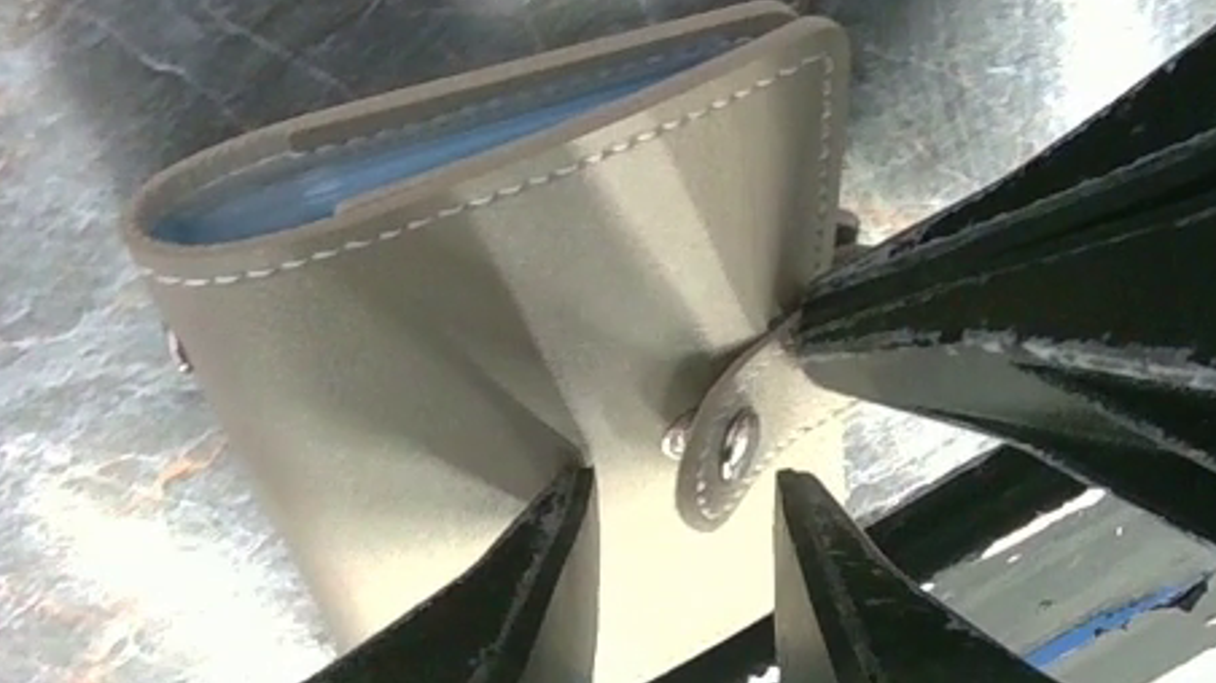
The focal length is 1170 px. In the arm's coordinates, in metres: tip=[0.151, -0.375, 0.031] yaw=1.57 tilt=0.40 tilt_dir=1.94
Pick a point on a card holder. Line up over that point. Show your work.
Card holder: pixel (469, 267)
Where the gripper would land: (672, 475)
Gap right in the picture ≈ -0.022 m
Gap up in the picture ≈ 0.041 m
Picture right, in the arm's axes = (cos(yaw), sin(yaw)) = (cos(1.57), sin(1.57)) = (0.001, 1.000)
Picture up, in the arm's axes = (-sin(yaw), cos(yaw)) = (-1.000, 0.001)
Move = gap right · picture right + gap up · picture up = -0.022 · (0.001, 1.000) + 0.041 · (-1.000, 0.001) = (-0.041, -0.022) m
Goal = tip + move = (0.151, -0.375) + (-0.041, -0.022) = (0.110, -0.397) m
Distance to move = √((-0.041)² + (-0.022)²) = 0.047 m
Lined up to begin with (within 0.02 m)? 0.047 ≥ 0.02, so no
